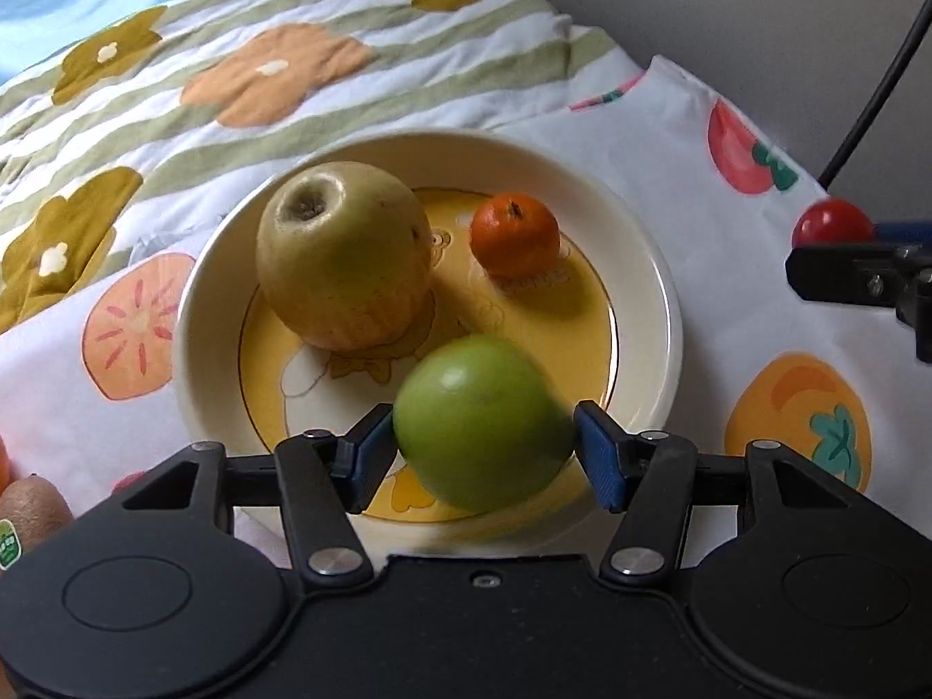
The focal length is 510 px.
the green apple at pixel (482, 430), width
(Unit: inches)
1.6 inches
From where this photo was taken, how far away is the red tomato at pixel (832, 221) in inches?
5.3 inches
